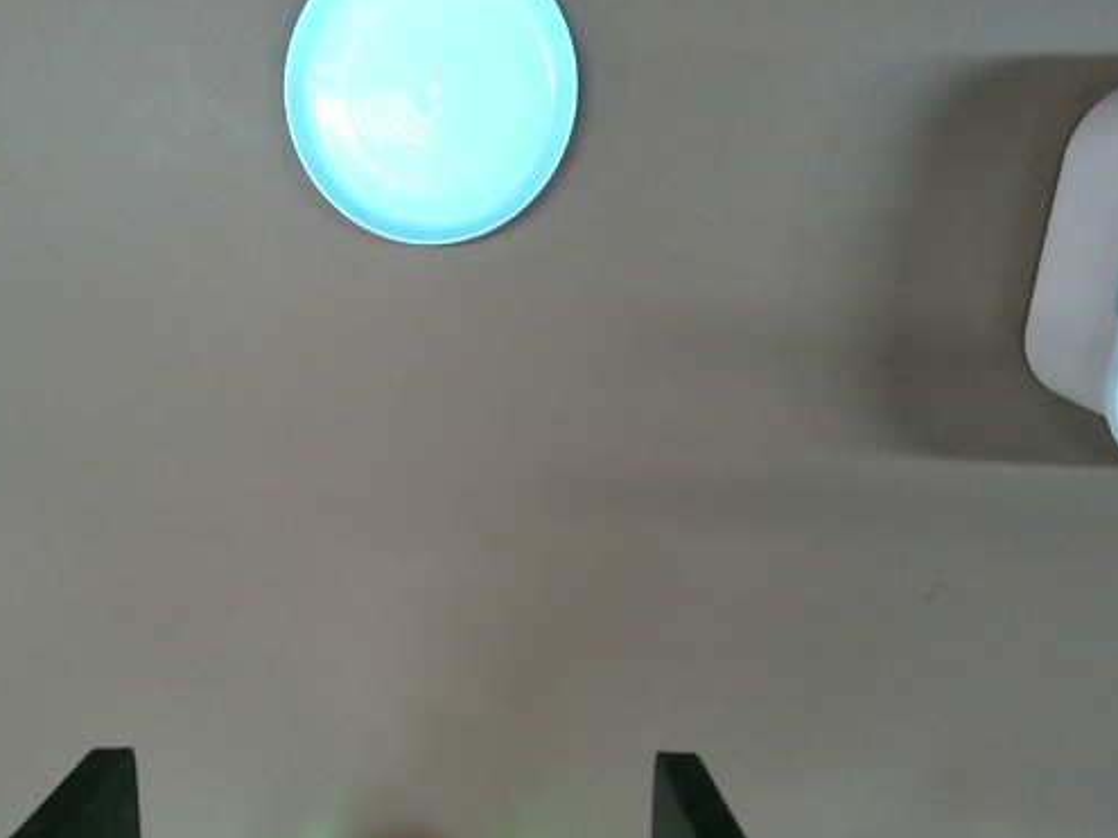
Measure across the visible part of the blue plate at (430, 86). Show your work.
Physical span ≈ 18.4 cm
Edges: (285, 85), (577, 85)
Span in the image = 577 - 285 = 292 px
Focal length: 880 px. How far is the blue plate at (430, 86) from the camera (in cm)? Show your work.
Depth = focal length * physical span / span in the image = 880 * 18.4 / 292 = 55.5 cm
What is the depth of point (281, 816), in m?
0.738
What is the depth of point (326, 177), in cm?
57.2
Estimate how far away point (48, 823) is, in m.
0.123
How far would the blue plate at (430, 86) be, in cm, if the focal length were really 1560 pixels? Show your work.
Depth = focal length * physical span / span in the image = 1560 * 18.4 / 292 = 98.3 cm
